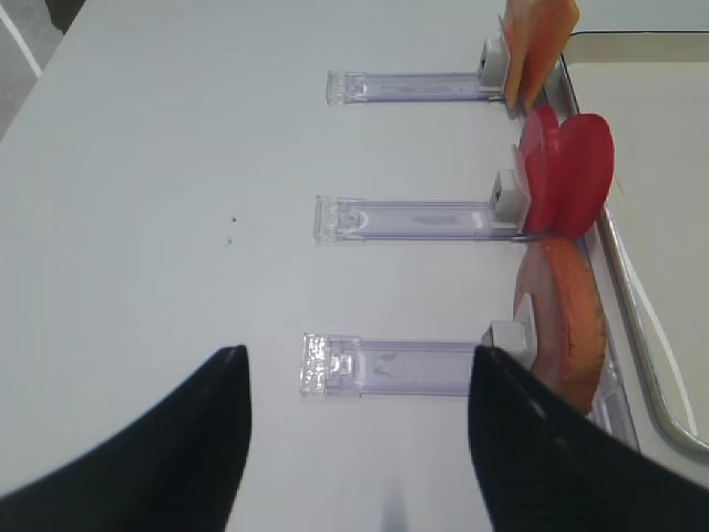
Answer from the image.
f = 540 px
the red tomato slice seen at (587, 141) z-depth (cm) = 32.9
